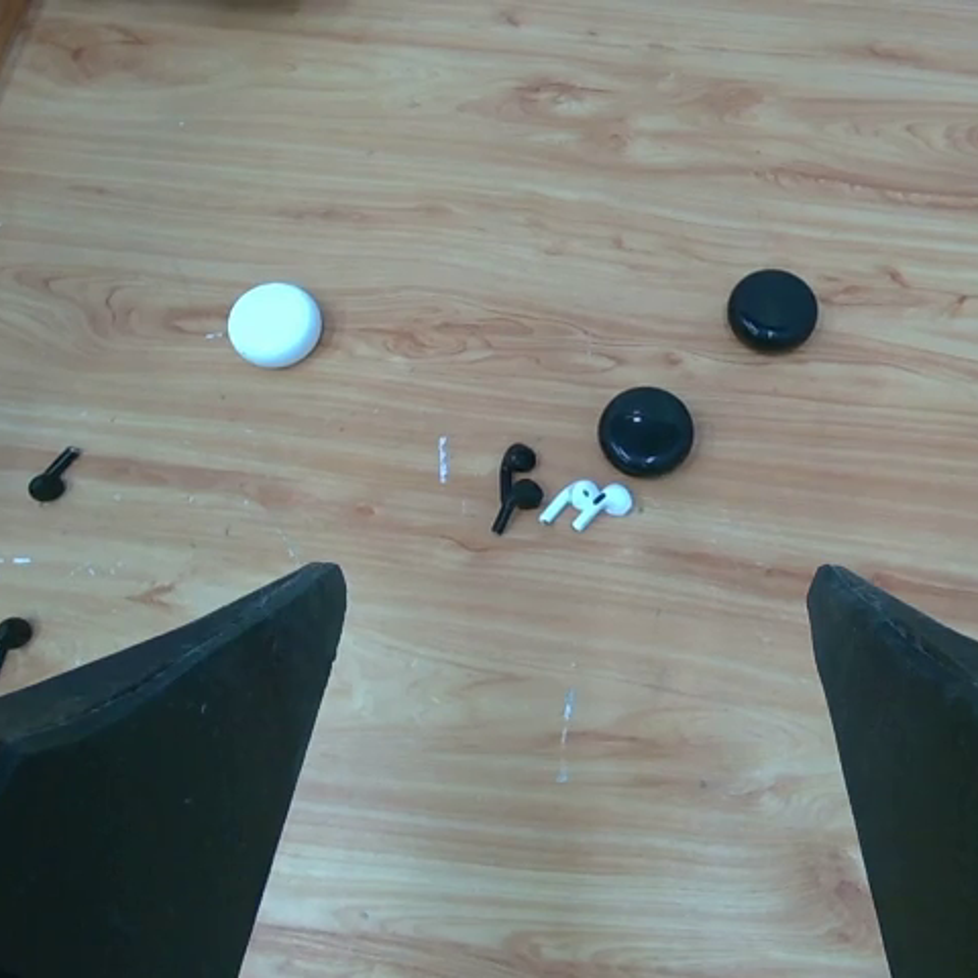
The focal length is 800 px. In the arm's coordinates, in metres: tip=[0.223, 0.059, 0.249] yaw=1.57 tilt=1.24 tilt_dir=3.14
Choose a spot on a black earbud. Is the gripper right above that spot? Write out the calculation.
Black earbud: at (524, 494)
Where the gripper would land: (594, 713)
Gap right in the picture: about -0.036 m
Gap up in the picture: about 0.107 m
Picture right, in the arm's axes = (cos(yaw), sin(yaw)) = (cos(1.57), sin(1.57)) = (0.001, 1.000)
Picture up, in the arm's axes = (-sin(yaw), cos(yaw)) = (-1.000, 0.001)
Move = gap right * picture right + gap up * picture up = -0.036 * (0.001, 1.000) + 0.107 * (-1.000, 0.001) = (-0.107, -0.036) m
Target = tip + move = (0.223, 0.059) + (-0.107, -0.036) = (0.116, 0.023) m
Distance to move = sqrt((-0.107)^2 + (-0.036)^2) = 0.113 m
Lined up (within 0.02 m)? 0.113 >= 0.02, so no
